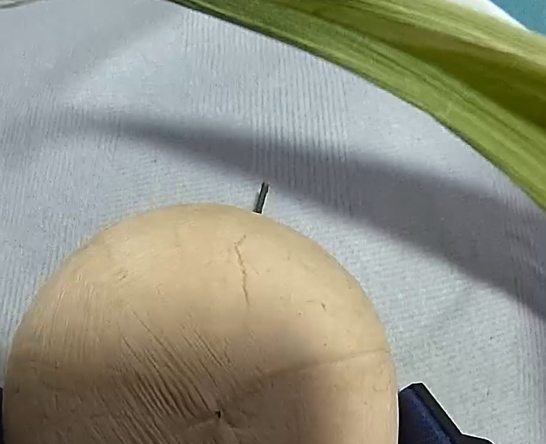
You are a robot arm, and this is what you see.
(1) How distant is the spot at pixel (366, 328) from the spot at pixel (337, 297) (inches)?
Solution: 0.4in.
(2) What is the depth value of the spot at pixel (142, 376)?
A: 6.7in
B: 14.2in
C: 3.2in
Solution: C
(3) Let me check the distance from the spot at pixel (249, 149) to the spot at pixel (142, 376).
A: 0.8in
B: 3.4in
C: 2.1in
D: 1.3in
Solution: B
(4) please estimate depth for the spot at pixel (311, 223)
A: 5.4in
B: 11.6in
C: 1.2in
D: 2.5in
Solution: A
(5) Distance of the spot at pixel (311, 223) relative to the spot at pixel (211, 67)?
A: 0.8in
B: 1.5in
C: 2.7in
Solution: C
(6) Between the spot at pixel (337, 297) and the spot at pixel (211, 67), which is at greater depth?
A: the spot at pixel (337, 297)
B: the spot at pixel (211, 67)
Solution: B
(7) What's the depth of the spot at pixel (448, 395) in this frame?
A: 7.7in
B: 2.8in
C: 4.6in
Solution: C
(8) As seen in the photo, which lies farther from the camera: the spot at pixel (249, 149) or the spot at pixel (366, 328)?
A: the spot at pixel (249, 149)
B: the spot at pixel (366, 328)
Solution: A
